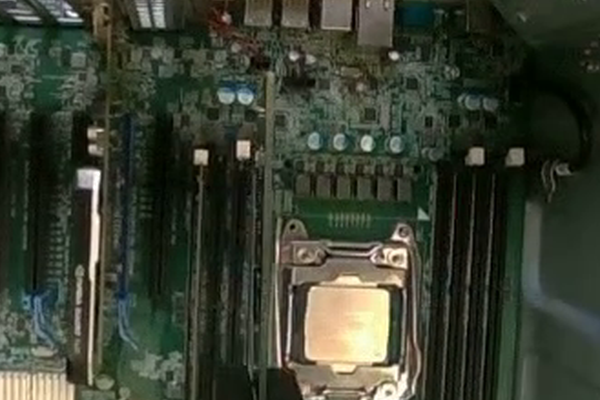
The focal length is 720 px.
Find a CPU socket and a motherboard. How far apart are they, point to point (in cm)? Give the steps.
CPU socket: pixel (345, 305), depth ≈ 36.2 cm
Motherboard: pixel (135, 210), depth ≈ 36.3 cm
Offset across the image ≈ 11.6 cm
Depth offset = 36.3 - 36.2 = 0.1 cm
Total distance = √(offset across the image² + depth offset²) = √(11.6² + 0.1²) = 11.6 cm
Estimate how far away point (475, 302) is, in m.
0.368
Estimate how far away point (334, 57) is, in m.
0.364
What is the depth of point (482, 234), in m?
0.368
